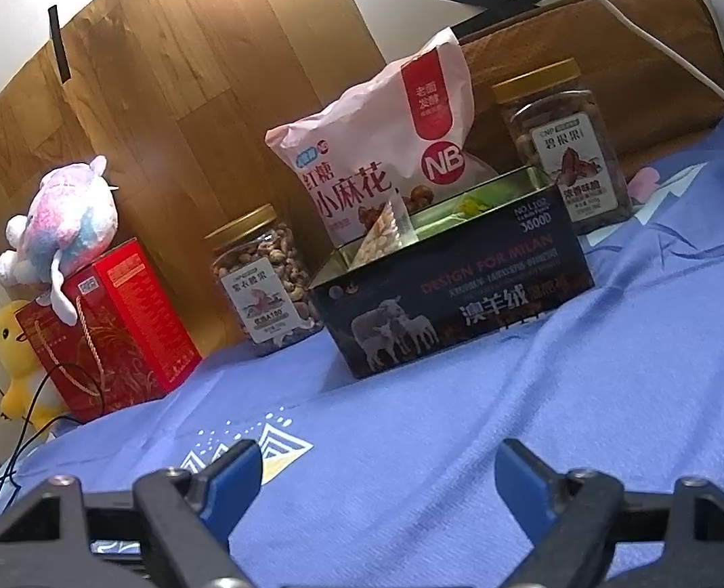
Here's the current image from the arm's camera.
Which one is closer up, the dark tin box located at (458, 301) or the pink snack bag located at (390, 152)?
I'd say the dark tin box.
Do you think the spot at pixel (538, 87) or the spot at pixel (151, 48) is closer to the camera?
The spot at pixel (538, 87), by the look of it.
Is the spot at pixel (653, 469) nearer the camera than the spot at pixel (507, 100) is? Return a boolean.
True
